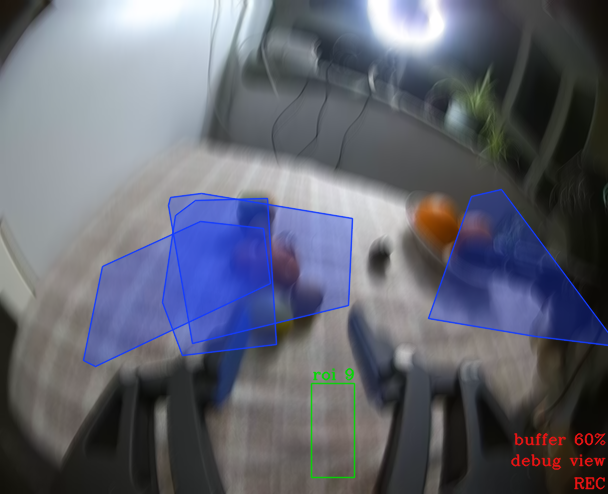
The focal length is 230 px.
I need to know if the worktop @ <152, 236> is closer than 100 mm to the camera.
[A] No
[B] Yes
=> A
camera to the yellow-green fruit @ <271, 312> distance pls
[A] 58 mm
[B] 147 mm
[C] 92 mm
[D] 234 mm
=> B
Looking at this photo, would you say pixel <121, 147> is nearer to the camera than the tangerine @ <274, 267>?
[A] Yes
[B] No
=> B
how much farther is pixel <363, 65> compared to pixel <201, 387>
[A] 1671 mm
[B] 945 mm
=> B
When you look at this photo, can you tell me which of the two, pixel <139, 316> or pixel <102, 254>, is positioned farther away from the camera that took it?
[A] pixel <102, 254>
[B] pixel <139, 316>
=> A
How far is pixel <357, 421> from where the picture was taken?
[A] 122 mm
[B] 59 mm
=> A
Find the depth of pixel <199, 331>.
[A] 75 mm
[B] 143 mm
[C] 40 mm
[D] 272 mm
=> B
